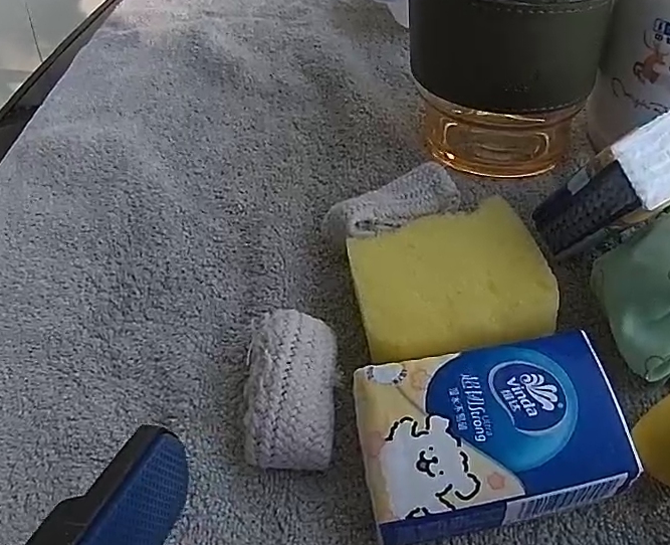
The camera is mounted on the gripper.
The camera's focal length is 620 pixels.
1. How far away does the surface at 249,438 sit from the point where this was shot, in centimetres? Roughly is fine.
The depth is 18 cm.
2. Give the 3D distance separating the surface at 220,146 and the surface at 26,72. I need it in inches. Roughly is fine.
About 34 in, straight-line.
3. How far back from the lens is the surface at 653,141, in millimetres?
175 mm or so.
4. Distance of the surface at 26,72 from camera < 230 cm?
yes
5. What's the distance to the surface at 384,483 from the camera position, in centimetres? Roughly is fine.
It's roughly 16 cm from the lens.
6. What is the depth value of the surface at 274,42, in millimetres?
395 mm or so.
